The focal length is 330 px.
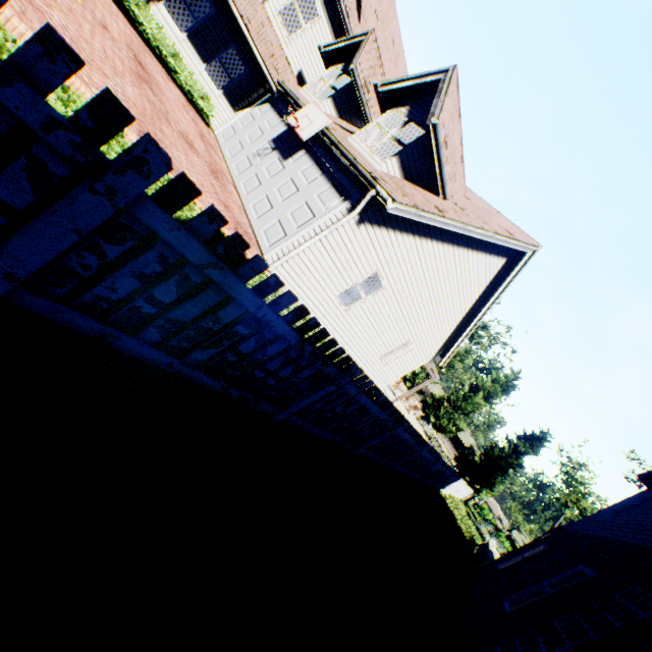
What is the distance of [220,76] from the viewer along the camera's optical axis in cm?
1337

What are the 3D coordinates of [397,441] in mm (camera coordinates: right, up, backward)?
(1470, -2366, -6672)

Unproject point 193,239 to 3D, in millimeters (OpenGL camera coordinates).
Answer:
(-711, 460, -1743)

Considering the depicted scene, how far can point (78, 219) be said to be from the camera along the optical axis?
1.43 m

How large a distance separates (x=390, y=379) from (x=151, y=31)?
16390 mm

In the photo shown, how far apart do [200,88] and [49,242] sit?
14724 millimetres

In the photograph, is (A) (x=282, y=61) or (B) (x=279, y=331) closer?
(B) (x=279, y=331)

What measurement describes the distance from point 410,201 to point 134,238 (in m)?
7.54

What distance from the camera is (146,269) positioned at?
182 centimetres

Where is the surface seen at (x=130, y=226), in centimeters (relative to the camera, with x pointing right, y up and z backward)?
(-97, 49, -162)

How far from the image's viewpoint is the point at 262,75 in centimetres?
1355

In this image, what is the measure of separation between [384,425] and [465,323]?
1046 centimetres

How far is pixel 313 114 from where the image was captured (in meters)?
10.4

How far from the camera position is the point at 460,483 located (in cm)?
1834

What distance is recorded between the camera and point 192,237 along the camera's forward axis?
1.74 m

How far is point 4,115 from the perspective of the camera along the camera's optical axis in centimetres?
117

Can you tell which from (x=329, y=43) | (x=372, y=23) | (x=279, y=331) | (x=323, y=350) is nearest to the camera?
(x=279, y=331)

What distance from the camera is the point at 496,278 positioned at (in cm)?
1267

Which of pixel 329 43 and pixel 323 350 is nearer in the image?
pixel 323 350

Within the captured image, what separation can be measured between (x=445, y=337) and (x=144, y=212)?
14.8 metres

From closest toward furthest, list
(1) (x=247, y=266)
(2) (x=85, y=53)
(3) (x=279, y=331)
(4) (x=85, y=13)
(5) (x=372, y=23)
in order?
(1) (x=247, y=266) < (3) (x=279, y=331) < (2) (x=85, y=53) < (4) (x=85, y=13) < (5) (x=372, y=23)

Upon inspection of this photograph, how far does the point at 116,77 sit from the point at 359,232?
5.86 meters

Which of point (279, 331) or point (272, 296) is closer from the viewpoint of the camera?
point (279, 331)
